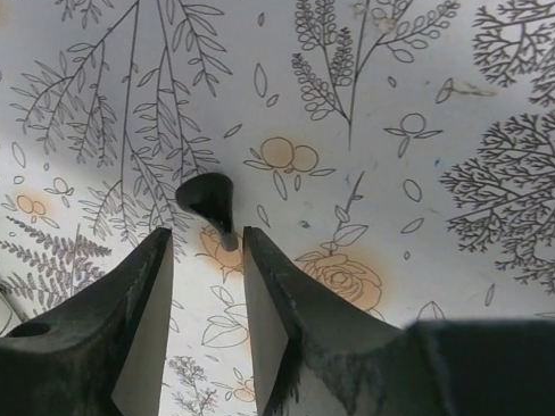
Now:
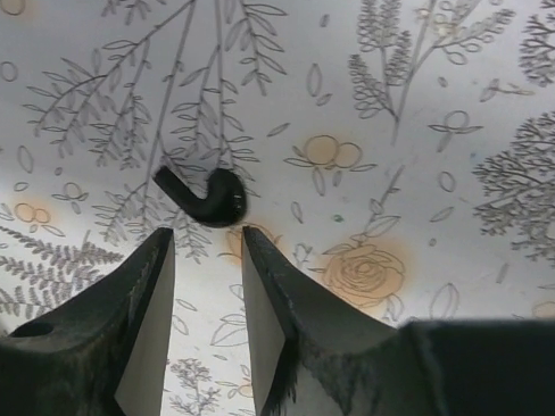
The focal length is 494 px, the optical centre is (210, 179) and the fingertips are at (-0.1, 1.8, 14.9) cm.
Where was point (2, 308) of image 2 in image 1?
[19, 292]
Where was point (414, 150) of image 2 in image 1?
[373, 155]
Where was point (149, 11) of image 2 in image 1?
[101, 15]
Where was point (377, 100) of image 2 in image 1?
[325, 101]
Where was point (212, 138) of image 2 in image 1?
[173, 138]
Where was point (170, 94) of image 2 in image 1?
[129, 95]
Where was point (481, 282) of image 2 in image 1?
[467, 303]
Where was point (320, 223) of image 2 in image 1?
[287, 228]
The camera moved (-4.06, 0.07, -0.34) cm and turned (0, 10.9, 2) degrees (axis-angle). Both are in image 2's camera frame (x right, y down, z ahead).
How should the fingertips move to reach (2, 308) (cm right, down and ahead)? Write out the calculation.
In image 1: (19, 292)
Lens distortion: small
Corrected for the turn = (19, 292) rotated by (0, -10.9, -2) degrees = (-94, 312)
Shift in x = -94 - 2 = -96 px
Pixels from centre = -94 - 210 = -304 px
Depth = (focal length * move right - pixels from centre * move ahead) / shift = (494 * (-4.06) - (-304) * (-0.34)) / (-96) = (-2005.64 - 103.36) / (-96) = -2109 / (-96) = 22.0 cm
Right of the camera = (x - centre x) * depth / focal length = (2 - 210) * 22.0 / 494 = -9.3 cm
Down from the camera = (y - centre y) * depth / focal length = (308 - 179) * 22.0 / 494 = 5.7 cm
Offset = (right, down, depth) - fingertips = (-9.3, 5.7, 22.0) - (-0.1, 1.8, 14.9) = (-9.2, 3.9, 7.1) cm
Between the fingers? no
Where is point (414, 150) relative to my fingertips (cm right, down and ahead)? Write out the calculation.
In image 1: (373, 155)
Lens distortion: small
Corrected for the turn = (373, 155) rotated by (0, -10.9, -2) degrees = (273, 152)
Shift in x = 273 - 414 = -141 px
Pixels from centre = 273 - 210 = 63 px
Depth = (focal length * move right - pixels from centre * move ahead) / shift = (494 * (-4.06) - 63 * (-0.34)) / (-141) = (-2005.64 - (-21.42)) / (-141) = -1984.22 / (-141) = 14.1 cm
Right of the camera = (x - centre x) * depth / focal length = (414 - 210) * 14.1 / 494 = 5.8 cm
Down from the camera = (y - centre y) * depth / focal length = (150 - 179) * 14.1 / 494 = -0.8 cm
Offset = (right, down, depth) - fingertips = (5.8, -0.8, 14.1) - (-0.1, 1.8, 14.9) = (5.9, -2.6, -0.8) cm
Between the fingers? no
